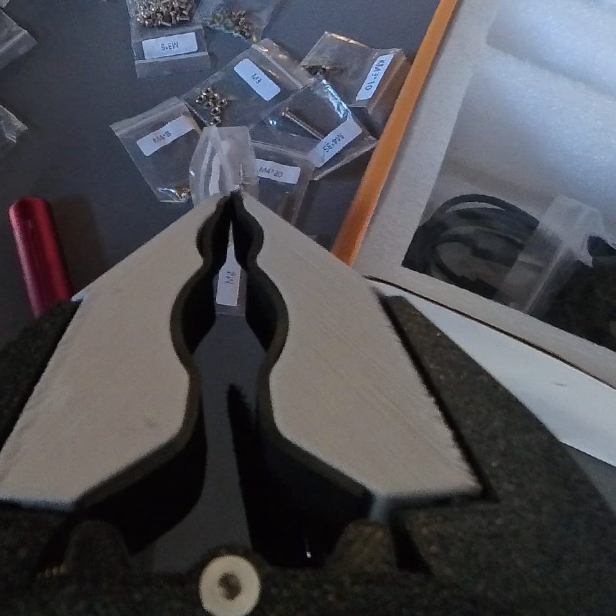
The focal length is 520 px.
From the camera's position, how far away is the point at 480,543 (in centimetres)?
6.6

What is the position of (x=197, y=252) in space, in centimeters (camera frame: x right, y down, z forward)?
(-2.4, -1.2, 10.5)

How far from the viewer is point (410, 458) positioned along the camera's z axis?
7.3cm

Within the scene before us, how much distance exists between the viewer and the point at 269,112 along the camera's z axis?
0.878 feet

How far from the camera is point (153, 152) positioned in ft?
0.83

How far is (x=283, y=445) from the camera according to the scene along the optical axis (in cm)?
7.2

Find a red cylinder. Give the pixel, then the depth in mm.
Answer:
(37, 263), 223 mm

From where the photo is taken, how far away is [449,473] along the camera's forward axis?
7.2 cm

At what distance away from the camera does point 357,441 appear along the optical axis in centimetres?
7.4

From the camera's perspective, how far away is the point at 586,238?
8.92 inches

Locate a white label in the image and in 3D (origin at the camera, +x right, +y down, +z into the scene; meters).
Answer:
(275,172), at (-0.019, -0.070, 0.258)
